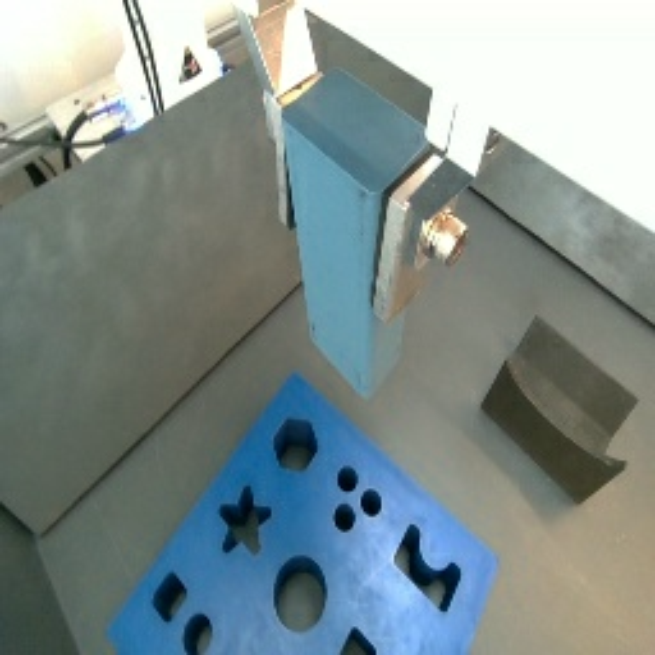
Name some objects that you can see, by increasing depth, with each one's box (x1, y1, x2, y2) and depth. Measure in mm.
1. blue shape sorter board: [110, 376, 496, 655], 338 mm
2. dark gray curved block: [481, 317, 637, 501], 450 mm

